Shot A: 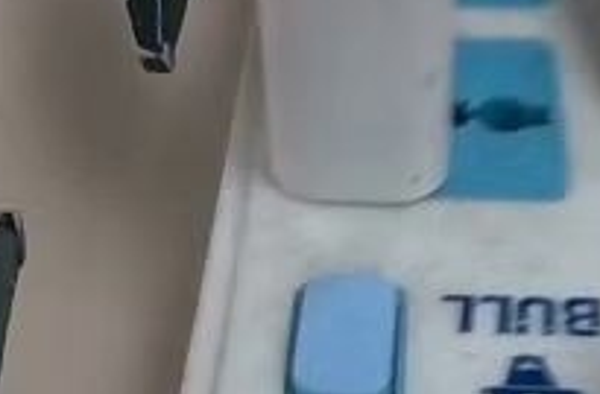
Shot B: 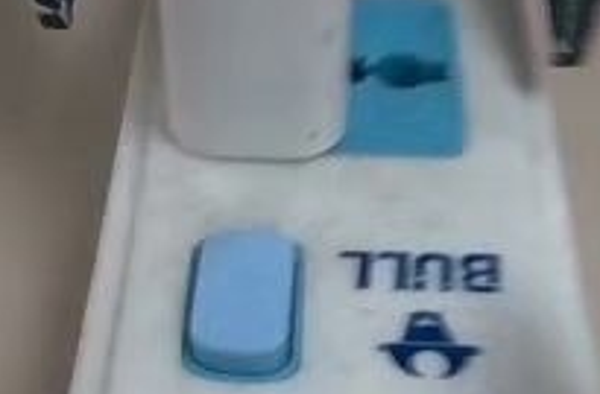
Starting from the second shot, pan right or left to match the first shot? left
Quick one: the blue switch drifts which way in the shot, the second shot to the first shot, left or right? right
